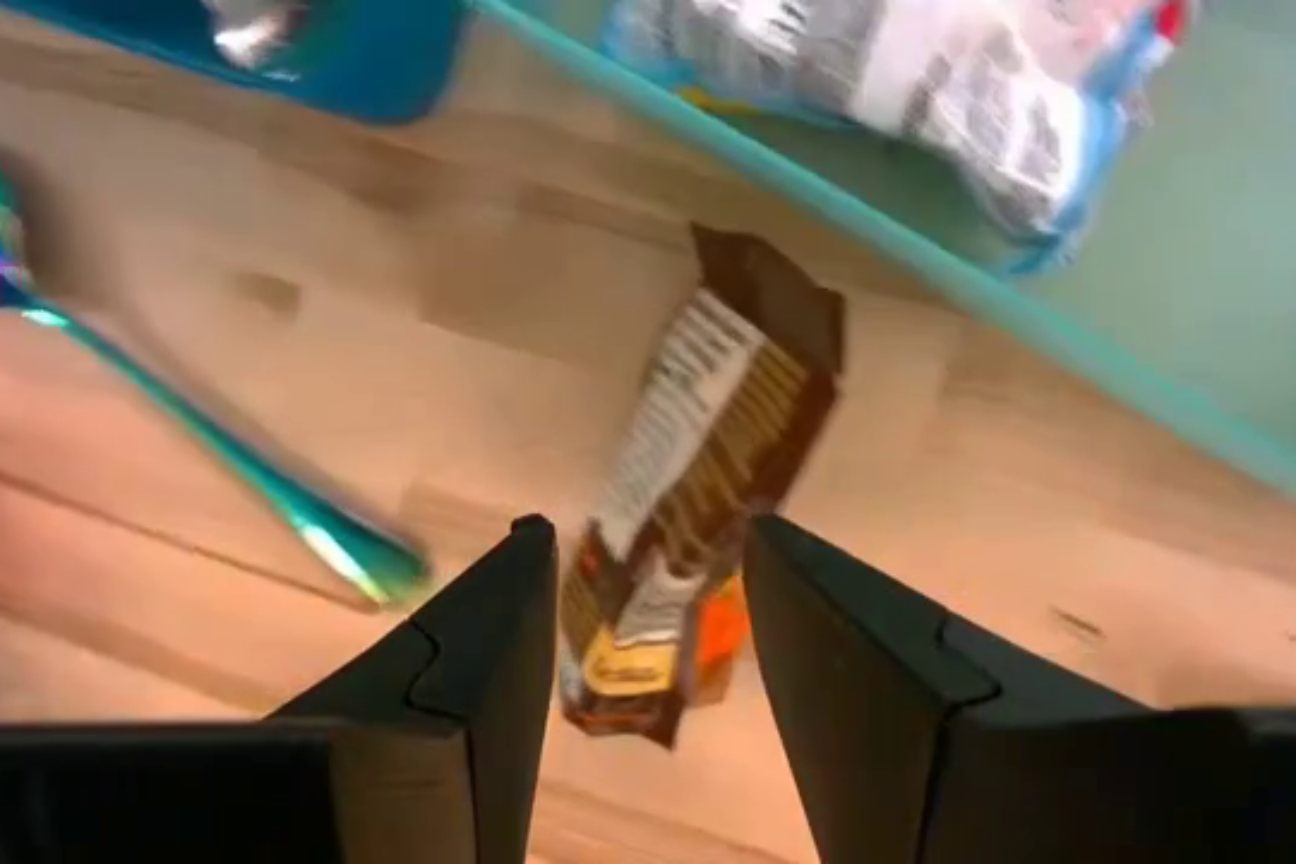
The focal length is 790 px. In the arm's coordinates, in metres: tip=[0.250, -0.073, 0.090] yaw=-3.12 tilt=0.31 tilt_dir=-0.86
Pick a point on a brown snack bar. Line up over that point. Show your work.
Brown snack bar: pixel (692, 514)
Spot straight below the gripper: (696, 492)
Gap right in the picture ≈ -0.001 m
Gap up in the picture ≈ -0.005 m
Picture right, in the arm's axes = (cos(yaw), sin(yaw)) = (cos(-3.12), sin(-3.12)) = (-1.000, -0.022)
Picture up, in the arm's axes = (-sin(yaw), cos(yaw)) = (0.022, -1.000)
Move = gap right × picture right + gap up × picture up = -0.001 × (-1.000, -0.022) + (-0.005) × (0.022, -1.000) = (0.001, 0.005) m
Target = tip + move = (0.250, -0.073) + (0.001, 0.005) = (0.251, -0.068) m
Distance to move = √(0.001² + 0.005²) = 0.005 m
Lined up to begin with (within 0.02 m)? 0.005 < 0.02, so yes
